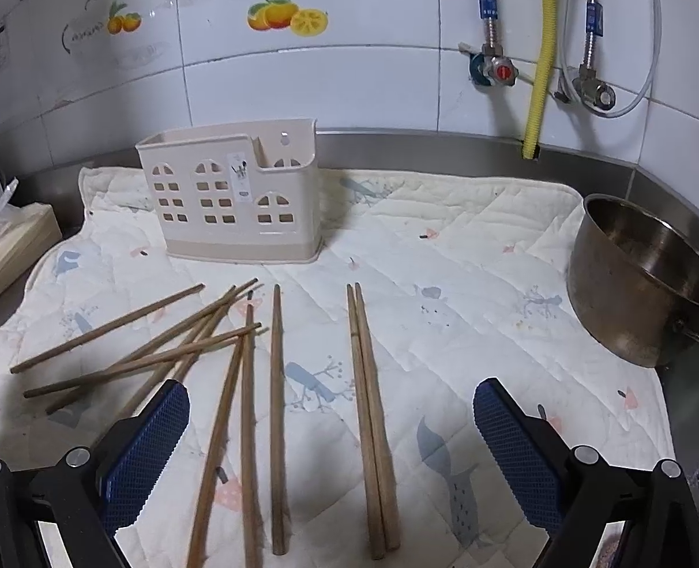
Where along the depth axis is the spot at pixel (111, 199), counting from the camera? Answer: 44.3 cm
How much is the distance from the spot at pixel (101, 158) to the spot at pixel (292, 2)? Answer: 36.6 cm
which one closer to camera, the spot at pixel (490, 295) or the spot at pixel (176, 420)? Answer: the spot at pixel (176, 420)
